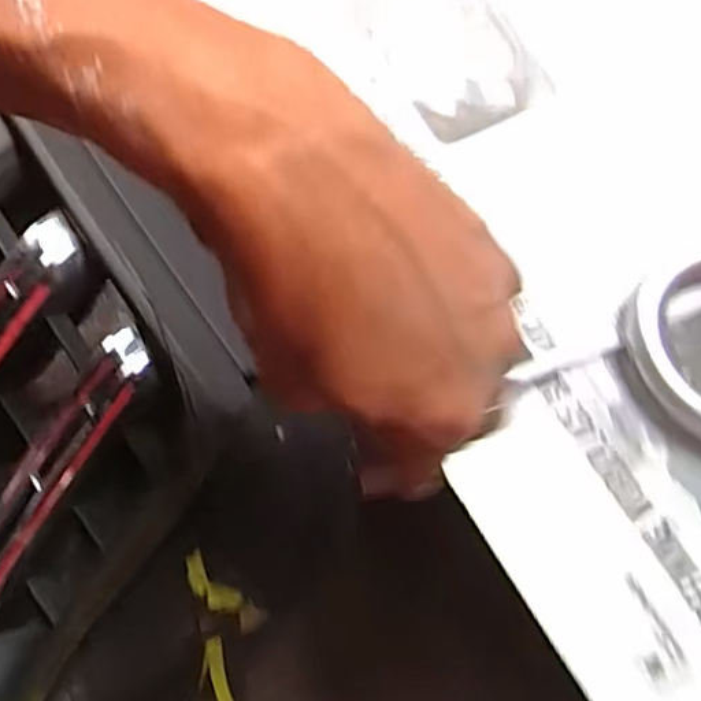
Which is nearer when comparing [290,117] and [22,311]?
[290,117]

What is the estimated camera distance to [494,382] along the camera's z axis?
0.228 m

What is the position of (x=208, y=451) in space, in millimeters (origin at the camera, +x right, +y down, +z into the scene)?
(-58, 41, 312)

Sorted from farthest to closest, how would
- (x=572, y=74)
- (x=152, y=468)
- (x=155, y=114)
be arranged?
(x=572, y=74)
(x=152, y=468)
(x=155, y=114)

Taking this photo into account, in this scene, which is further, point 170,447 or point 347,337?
point 170,447

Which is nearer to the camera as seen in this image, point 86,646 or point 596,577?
point 86,646

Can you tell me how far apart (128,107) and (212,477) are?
0.185 m

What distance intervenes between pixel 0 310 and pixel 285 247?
0.183m

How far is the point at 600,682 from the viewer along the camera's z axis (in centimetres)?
34.6

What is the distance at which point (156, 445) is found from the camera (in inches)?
12.25

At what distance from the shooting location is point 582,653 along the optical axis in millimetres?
351

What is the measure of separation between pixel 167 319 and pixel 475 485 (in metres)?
0.160

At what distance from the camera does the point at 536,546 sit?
0.363 m

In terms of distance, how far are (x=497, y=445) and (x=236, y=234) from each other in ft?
0.719

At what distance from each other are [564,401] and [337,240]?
0.222 metres

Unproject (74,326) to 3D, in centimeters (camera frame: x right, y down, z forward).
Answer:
(-12.0, -1.1, 32.5)

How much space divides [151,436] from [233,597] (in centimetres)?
9.3

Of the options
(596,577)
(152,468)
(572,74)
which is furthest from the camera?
(572,74)

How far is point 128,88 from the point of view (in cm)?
18.2

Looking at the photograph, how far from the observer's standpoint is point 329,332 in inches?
8.07

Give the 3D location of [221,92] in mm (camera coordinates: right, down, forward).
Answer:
(-31, -62, 184)

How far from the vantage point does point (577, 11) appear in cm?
60.5

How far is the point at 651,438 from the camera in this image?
0.386 meters
